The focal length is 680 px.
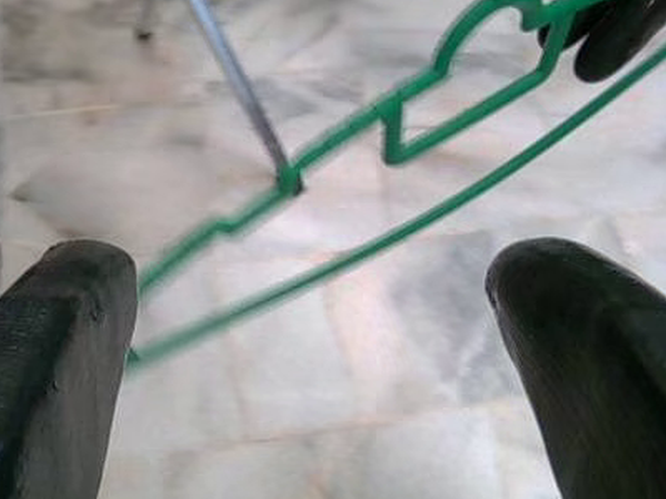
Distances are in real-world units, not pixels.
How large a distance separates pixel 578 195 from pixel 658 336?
1.000m

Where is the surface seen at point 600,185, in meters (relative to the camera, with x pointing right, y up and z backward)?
(0.391, 0.095, -1.022)

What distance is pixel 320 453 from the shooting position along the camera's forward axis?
83.7cm

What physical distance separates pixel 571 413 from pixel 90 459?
0.187 ft

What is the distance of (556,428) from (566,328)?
0.041 ft

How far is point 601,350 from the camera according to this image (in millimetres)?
77

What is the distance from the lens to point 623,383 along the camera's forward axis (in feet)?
0.236

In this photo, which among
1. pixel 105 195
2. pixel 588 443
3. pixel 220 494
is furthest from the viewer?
pixel 105 195

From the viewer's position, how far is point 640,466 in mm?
69

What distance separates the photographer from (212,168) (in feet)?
3.405

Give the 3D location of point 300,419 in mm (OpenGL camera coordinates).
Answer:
(-42, -215, -856)

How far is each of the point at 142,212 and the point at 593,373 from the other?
3.198ft

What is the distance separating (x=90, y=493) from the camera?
0.079m

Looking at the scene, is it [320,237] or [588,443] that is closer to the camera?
[588,443]

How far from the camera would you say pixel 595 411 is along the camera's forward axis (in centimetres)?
7.7

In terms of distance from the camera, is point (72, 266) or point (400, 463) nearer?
point (72, 266)

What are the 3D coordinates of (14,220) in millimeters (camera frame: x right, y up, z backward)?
(-487, 45, -988)

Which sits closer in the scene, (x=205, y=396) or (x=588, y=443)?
(x=588, y=443)

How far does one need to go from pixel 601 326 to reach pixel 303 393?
81.7 centimetres

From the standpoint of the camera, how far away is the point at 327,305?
931 millimetres

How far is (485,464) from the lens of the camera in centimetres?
83.0

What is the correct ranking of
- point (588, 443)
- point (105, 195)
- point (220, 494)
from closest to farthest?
point (588, 443)
point (220, 494)
point (105, 195)

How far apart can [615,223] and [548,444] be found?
3.199 feet
